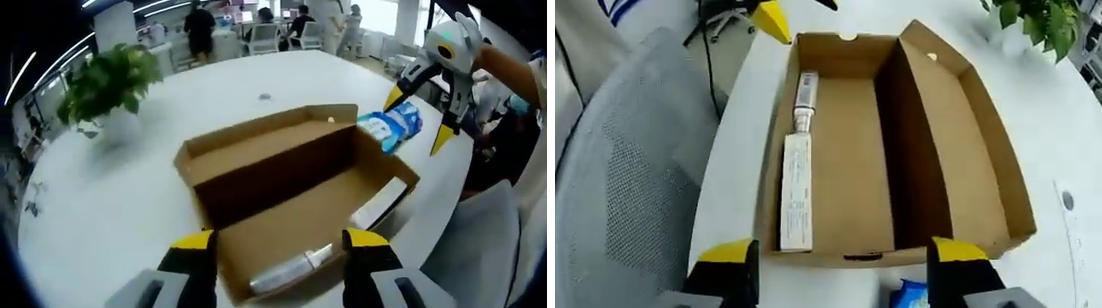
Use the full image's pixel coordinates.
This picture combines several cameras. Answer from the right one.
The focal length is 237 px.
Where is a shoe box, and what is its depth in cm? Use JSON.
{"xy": [886, 154], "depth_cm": 30.9}
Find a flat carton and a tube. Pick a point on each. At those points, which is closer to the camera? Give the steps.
Flat carton: at (796, 190), depth ≈ 20.9 cm
Tube: at (805, 98), depth ≈ 32.0 cm
Compare the depths: 20.9 < 32.0
Answer: flat carton
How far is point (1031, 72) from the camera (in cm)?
48.7
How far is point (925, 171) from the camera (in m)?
0.230
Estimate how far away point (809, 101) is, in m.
0.318
